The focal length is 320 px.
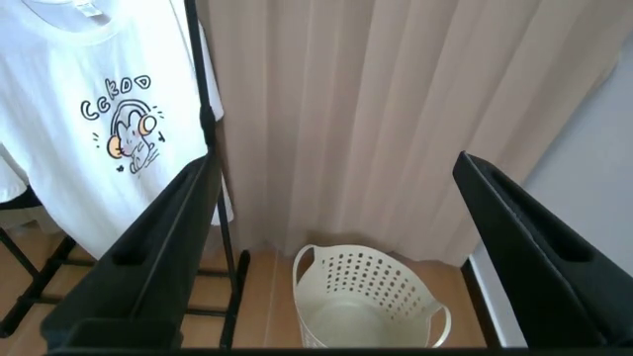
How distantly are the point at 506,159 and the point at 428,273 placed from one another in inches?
25.33

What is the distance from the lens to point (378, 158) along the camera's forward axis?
3.438ft

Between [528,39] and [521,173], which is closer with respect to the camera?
[528,39]

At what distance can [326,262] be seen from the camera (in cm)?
111.7

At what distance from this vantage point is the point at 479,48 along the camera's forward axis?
0.794 meters

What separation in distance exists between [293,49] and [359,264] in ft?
2.468

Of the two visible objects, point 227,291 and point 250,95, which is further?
point 227,291

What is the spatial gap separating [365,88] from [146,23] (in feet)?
1.764

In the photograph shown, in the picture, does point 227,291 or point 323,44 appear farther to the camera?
point 227,291

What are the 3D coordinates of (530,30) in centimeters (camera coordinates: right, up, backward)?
(51.0, 35.7, -76.0)

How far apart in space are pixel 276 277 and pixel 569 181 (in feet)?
3.489

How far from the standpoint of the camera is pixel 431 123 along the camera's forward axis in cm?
95.1

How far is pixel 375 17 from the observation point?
0.743 meters

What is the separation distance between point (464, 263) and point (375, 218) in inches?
20.58

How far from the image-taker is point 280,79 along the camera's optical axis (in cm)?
87.8

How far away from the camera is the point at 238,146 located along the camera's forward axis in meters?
1.026

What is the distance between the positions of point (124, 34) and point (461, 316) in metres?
1.449

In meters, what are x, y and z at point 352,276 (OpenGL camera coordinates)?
(0.135, -0.360, -1.203)

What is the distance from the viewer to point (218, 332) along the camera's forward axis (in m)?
1.127

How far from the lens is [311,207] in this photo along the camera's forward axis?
1213 mm

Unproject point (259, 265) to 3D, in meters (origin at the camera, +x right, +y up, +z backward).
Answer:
(-0.240, -0.363, -1.365)
